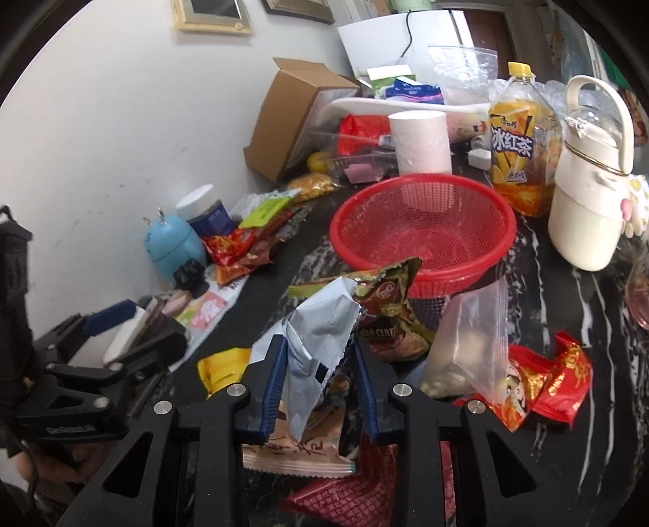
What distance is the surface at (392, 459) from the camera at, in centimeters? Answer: Maybe 9.1 centimeters.
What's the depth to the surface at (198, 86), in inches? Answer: Estimated at 13.9 inches.
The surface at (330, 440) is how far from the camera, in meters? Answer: Depth: 0.103 meters.
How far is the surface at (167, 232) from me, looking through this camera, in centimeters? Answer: 30.3 centimeters or so.
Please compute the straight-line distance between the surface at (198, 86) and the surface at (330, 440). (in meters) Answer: About 0.585 meters.
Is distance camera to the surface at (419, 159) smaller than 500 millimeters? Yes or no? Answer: yes
